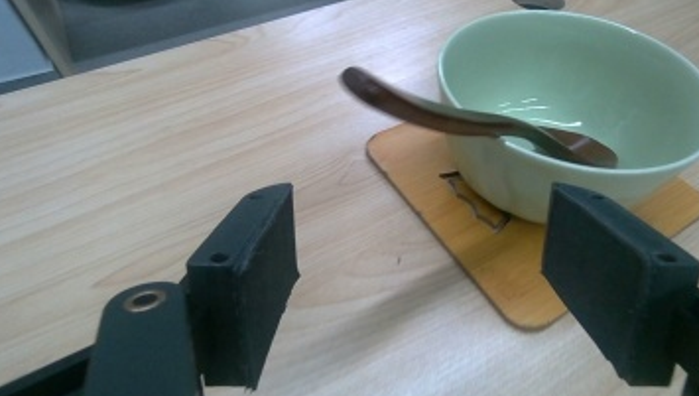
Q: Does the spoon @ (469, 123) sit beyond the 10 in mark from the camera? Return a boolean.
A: false
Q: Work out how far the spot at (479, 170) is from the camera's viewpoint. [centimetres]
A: 18.3 cm
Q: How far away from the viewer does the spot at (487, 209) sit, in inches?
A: 8.5 in
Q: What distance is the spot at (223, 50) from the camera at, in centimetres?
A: 32.6 cm
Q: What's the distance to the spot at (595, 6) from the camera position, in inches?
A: 14.3 in
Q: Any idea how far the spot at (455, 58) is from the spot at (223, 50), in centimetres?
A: 19.4 cm
